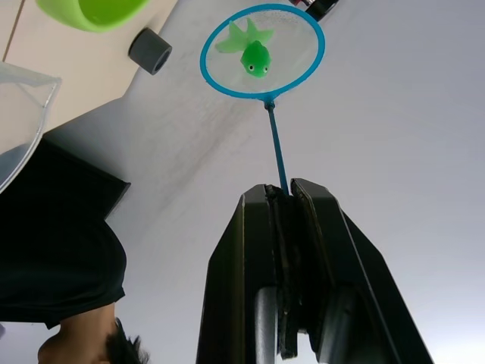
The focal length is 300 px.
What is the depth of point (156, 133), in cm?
79.0
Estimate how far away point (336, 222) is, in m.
0.067
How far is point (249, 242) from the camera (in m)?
0.063
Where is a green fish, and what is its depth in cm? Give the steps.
Pixel: (254, 55)
Opposite edges: (229, 31), (270, 57)
Apparent size = sqrt((270 - 229)**2 + (57 - 31)**2) = 49 px
Physical size ~ 3.0 cm
Distance = focal length * physical size / apparent size = 300 * 3.0 / 49 = 18.4 cm
